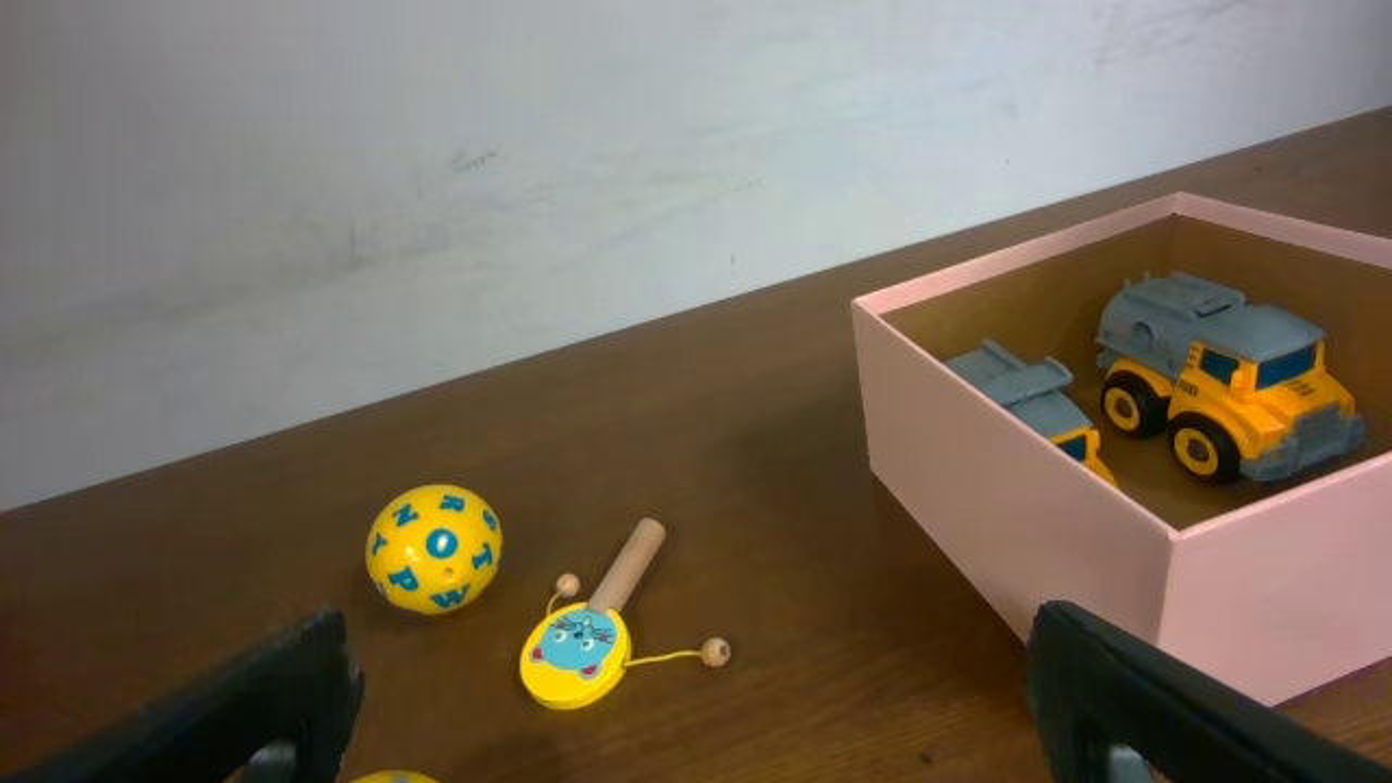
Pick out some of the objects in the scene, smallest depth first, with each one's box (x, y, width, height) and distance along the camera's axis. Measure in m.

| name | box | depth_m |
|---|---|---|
| pink box | [853, 194, 539, 511] | 0.203 |
| yellow toy truck | [946, 339, 170, 146] | 0.292 |
| yellow toy truck | [1096, 272, 270, 211] | 0.296 |
| yellow rattle drum | [520, 520, 211, 189] | 0.307 |
| yellow ball | [365, 485, 137, 131] | 0.328 |

